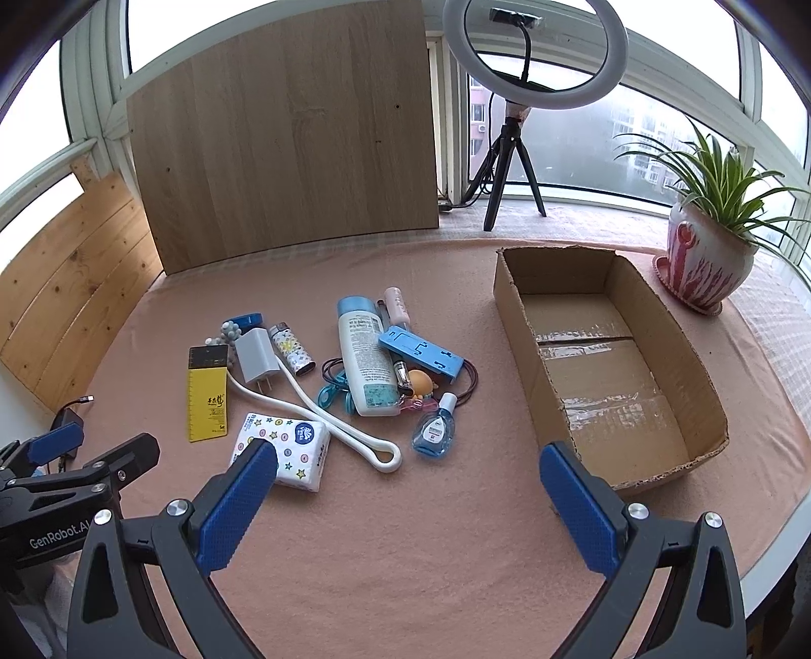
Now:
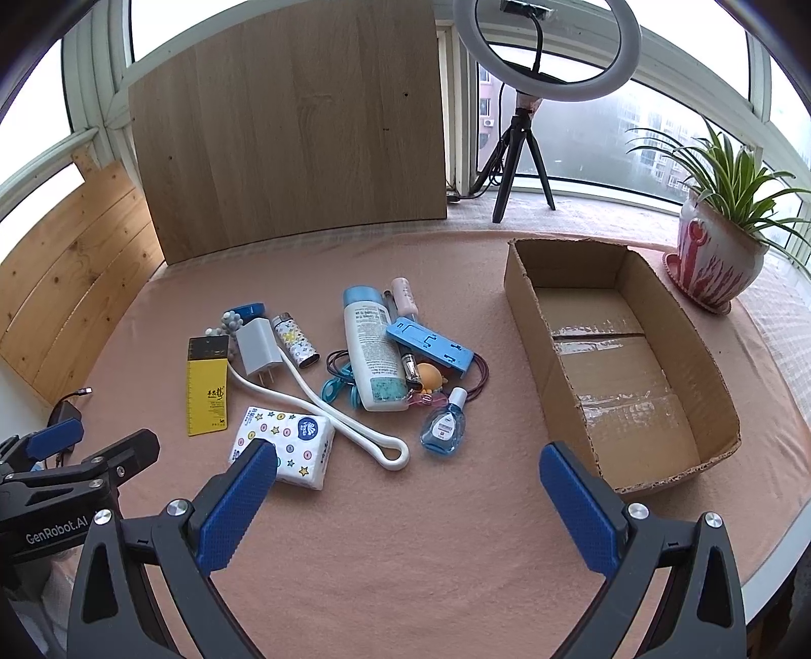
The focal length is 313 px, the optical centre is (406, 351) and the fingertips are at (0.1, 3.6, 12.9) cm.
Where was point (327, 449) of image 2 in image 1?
[323, 453]
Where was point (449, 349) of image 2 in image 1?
[440, 356]
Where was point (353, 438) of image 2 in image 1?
[348, 442]
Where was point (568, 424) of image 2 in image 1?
[554, 426]
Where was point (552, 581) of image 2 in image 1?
[541, 579]
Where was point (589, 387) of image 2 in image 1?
[576, 390]
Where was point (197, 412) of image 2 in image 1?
[198, 419]
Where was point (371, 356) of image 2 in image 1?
[364, 363]
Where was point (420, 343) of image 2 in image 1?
[412, 351]
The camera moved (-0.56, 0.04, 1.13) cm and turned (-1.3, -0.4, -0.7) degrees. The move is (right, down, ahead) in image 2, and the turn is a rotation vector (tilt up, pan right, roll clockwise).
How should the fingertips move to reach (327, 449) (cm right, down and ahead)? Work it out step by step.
Match in image 1: (323, 453)
Lens distortion: small
With the camera's turn undone = (323, 453) rotated by (1.3, 0.4, 0.7) degrees = (325, 444)
Shift in y = 444 - 449 = -5 px, too small to triangulate
Estimated depth ~ 22.7 cm
Right of the camera ~ -6.1 cm
Down from the camera ~ 7.5 cm
Offset = (right, down, depth) - fingertips = (-6.1, 7.5, 22.7) - (0.1, 3.6, 12.9) = (-6.2, 3.9, 9.8) cm
Between the fingers? no
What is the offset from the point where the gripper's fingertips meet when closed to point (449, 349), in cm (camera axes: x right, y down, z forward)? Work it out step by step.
Match in image 1: (440, 356)
Lens distortion: small
With the camera's turn undone = (440, 356) rotated by (1.3, 0.4, 0.7) degrees = (442, 349)
Shift in x = 442 - 449 = -7 px, too small to triangulate
Estimated depth ~ 27.2 cm
Right of the camera = (x - centre x) * depth / focal length = (449 - 406) * 27.2 / 313 = 3.7 cm
Down from the camera = (y - centre y) * depth / focal length = (349 - 351) * 27.2 / 313 = -0.2 cm
Offset = (right, down, depth) - fingertips = (3.7, -0.2, 27.2) - (0.1, 3.6, 12.9) = (3.6, -3.8, 14.3) cm
Between the fingers? no
